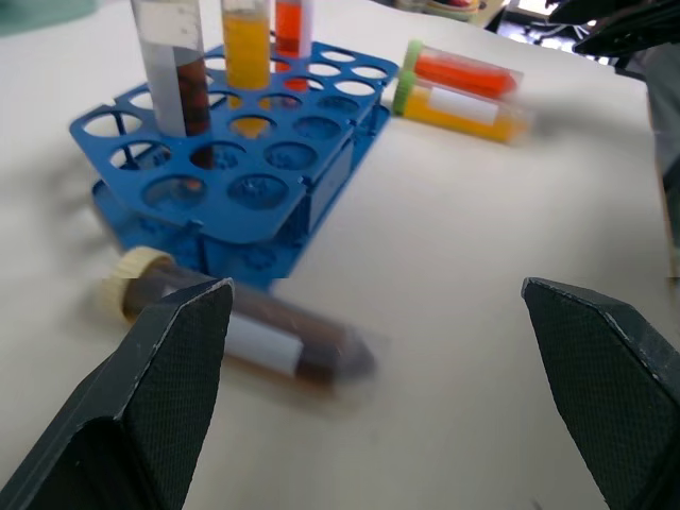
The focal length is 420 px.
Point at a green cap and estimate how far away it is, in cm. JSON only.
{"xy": [407, 79], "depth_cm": 36.3}
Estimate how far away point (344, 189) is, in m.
0.287
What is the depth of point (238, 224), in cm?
18.4
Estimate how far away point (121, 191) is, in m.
0.193
